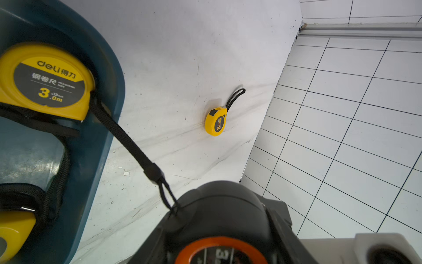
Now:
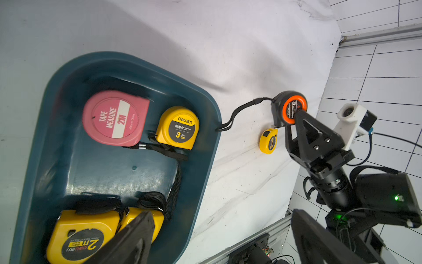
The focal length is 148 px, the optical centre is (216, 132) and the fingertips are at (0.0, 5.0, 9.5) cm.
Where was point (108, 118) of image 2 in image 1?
out of view
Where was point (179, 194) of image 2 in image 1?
[68, 185]
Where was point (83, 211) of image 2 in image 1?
out of view
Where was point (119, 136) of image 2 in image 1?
out of view
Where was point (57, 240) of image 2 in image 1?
out of view
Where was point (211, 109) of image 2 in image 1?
[107, 57]
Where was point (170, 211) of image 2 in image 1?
[53, 209]
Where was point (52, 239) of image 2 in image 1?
out of view
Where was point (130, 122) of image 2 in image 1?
out of view
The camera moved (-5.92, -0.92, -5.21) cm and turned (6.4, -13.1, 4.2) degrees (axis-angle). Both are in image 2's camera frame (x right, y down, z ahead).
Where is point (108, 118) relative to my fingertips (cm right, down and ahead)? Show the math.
In image 1: out of view, so can't triangulate
Depth by eye: about 15.8 cm
Right of the camera = (x - centre x) * depth / focal length = (108 - 216) * 15.8 / 148 = -11.5 cm
Down from the camera = (y - centre y) * depth / focal length = (118 - 132) * 15.8 / 148 = -1.5 cm
Offset = (right, down, depth) - fingertips = (-11.5, -1.5, 15.8) - (0.0, 5.0, 9.5) = (-11.5, -6.5, 6.3) cm
Would closing now pinch that exact spot? no
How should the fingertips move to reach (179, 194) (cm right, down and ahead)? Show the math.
In image 1: (68, 185)
Lens distortion: small
With the camera's turn undone = (68, 185) rotated by (-6.4, 13.1, -4.2) degrees = (123, 202)
Disparity in x = 123 - 179 = -56 px
Pixels from centre = 123 - 216 = -93 px
Depth = (focal length * move right - pixels from centre * move ahead) / disparity = (148 * (-5.92) - (-93) * (-5.21)) / (-56) = (-876.16 - 484.53) / (-56) = -1360.69 / (-56) = 24.3 cm
Right of the camera: about -6.1 cm
Down from the camera: about 9.5 cm
Offset = (right, down, depth) - fingertips = (-6.1, 9.5, 24.3) - (0.0, 5.0, 9.5) = (-6.1, 4.5, 14.8) cm
Would closing now pinch that exact spot? no
